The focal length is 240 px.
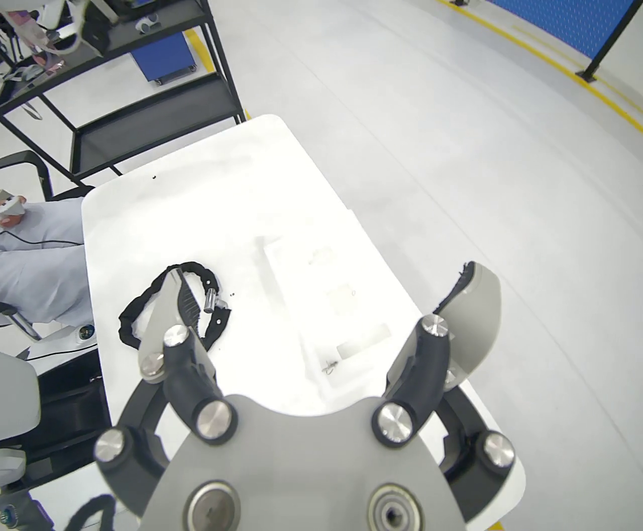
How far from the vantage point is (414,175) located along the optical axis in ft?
4.425

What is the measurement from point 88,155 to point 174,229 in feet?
2.842

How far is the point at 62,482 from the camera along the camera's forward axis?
1.784ft

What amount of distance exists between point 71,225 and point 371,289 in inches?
34.40

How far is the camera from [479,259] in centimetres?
111.1

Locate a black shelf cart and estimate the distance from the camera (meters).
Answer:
(150, 99), 1.122 meters

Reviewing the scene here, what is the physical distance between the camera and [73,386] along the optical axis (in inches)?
28.19

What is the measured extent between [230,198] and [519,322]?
4.095 feet

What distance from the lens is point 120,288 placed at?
514 millimetres

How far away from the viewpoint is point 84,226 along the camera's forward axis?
590 mm

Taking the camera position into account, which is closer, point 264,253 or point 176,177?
point 264,253

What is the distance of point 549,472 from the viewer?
757mm

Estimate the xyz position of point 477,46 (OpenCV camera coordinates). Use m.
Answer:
(1.477, -1.858, 1.887)

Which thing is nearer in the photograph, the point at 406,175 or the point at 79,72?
the point at 79,72

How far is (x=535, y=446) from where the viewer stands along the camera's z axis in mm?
800

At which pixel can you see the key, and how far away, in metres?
(329,367), 0.386 metres

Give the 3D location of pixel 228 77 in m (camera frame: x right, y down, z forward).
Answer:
(-0.315, -0.706, 0.909)

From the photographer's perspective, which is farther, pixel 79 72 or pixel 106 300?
pixel 79 72

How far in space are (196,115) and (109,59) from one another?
0.362 meters
